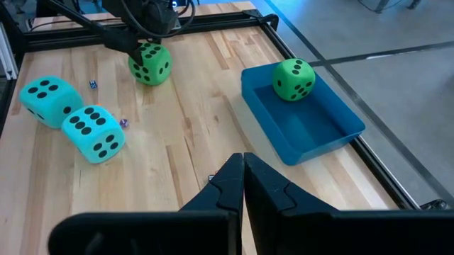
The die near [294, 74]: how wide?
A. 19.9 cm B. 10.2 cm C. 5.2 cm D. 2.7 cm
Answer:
B
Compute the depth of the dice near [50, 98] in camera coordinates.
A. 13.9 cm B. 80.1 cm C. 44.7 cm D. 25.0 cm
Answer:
C
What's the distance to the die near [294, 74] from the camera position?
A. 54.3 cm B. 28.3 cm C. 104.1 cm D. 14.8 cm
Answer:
A
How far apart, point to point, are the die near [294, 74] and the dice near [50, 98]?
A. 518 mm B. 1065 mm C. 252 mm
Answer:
A
